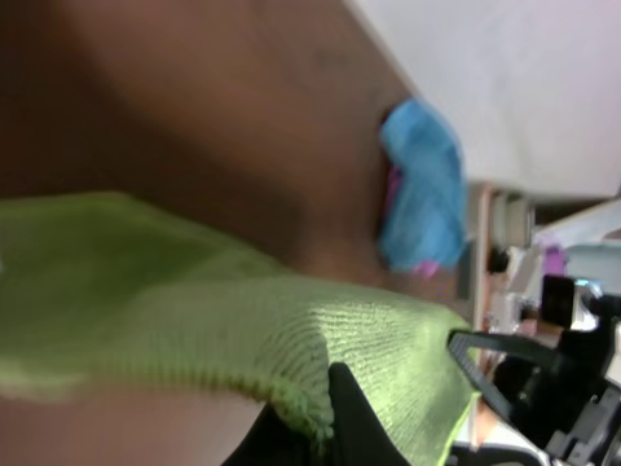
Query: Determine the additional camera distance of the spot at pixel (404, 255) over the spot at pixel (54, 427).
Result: 40.9 centimetres
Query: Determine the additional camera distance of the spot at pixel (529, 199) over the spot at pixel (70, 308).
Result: 115.9 centimetres
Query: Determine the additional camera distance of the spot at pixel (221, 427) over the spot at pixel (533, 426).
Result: 4.8 centimetres
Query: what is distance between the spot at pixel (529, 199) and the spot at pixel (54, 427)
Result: 144.2 centimetres
